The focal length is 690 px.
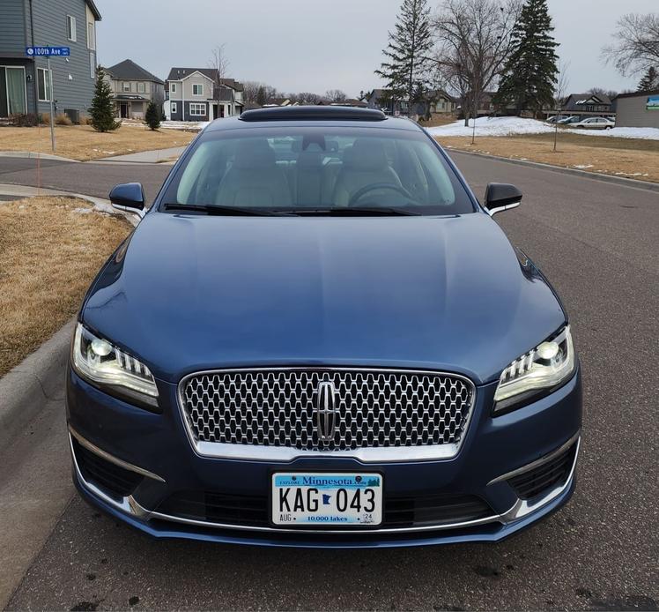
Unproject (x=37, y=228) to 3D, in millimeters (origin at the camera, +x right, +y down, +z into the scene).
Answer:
(-3397, -897, 8016)

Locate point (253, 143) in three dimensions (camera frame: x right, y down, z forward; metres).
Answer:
(-0.45, -0.95, 4.03)

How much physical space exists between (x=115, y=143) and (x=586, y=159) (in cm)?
1808

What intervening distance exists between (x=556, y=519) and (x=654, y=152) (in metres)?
35.0

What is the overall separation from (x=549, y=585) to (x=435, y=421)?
742 millimetres

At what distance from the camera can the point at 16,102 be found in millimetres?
33375

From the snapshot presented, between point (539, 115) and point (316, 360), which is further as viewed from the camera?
point (539, 115)

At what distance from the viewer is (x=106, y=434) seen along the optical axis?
2248 mm

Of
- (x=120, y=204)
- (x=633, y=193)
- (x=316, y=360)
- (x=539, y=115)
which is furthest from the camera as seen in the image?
(x=539, y=115)

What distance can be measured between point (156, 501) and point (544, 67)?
81937 mm

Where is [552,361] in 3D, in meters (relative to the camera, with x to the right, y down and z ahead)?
(0.76, 0.19, 2.35)

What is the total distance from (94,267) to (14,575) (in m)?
4.22

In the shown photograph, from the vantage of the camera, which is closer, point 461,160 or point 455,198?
point 455,198

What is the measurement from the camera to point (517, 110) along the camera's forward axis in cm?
7788

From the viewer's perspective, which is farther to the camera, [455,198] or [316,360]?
[455,198]

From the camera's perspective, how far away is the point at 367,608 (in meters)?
2.22

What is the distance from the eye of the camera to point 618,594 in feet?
7.48

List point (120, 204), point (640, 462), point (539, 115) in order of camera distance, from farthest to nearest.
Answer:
point (539, 115) > point (120, 204) > point (640, 462)

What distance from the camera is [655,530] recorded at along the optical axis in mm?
2652

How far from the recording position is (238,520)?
216 centimetres

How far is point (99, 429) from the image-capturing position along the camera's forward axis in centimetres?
226

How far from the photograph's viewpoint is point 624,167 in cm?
2119

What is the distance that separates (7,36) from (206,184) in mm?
33600
